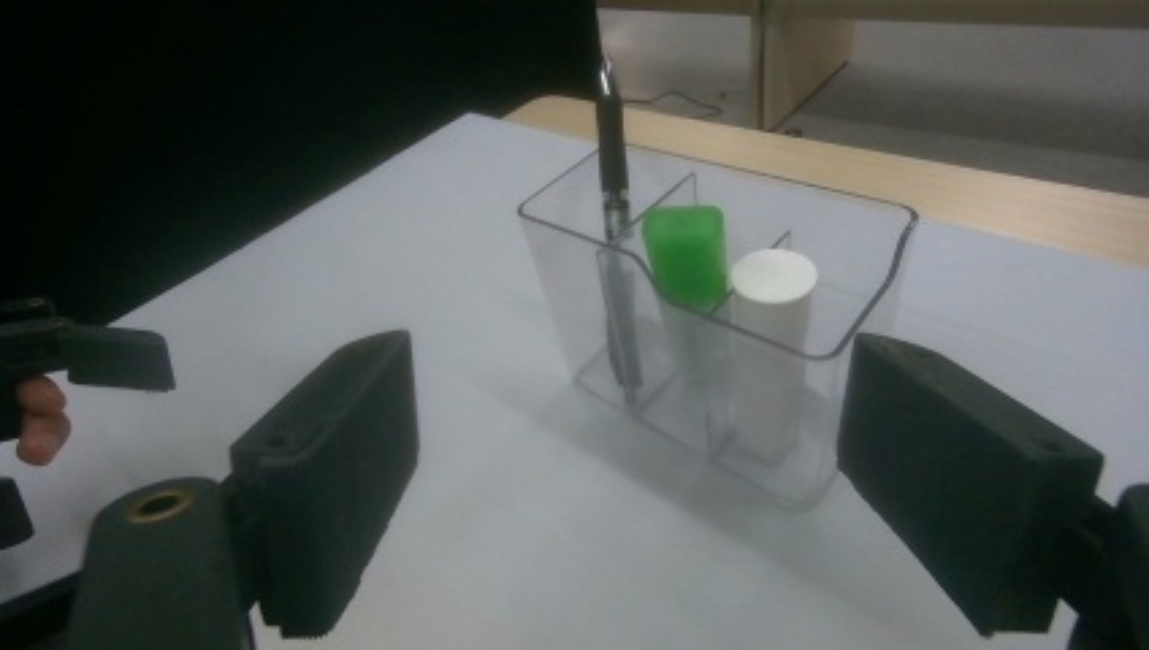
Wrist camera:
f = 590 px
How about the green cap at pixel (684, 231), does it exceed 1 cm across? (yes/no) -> yes
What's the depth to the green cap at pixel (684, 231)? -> 17.4 cm
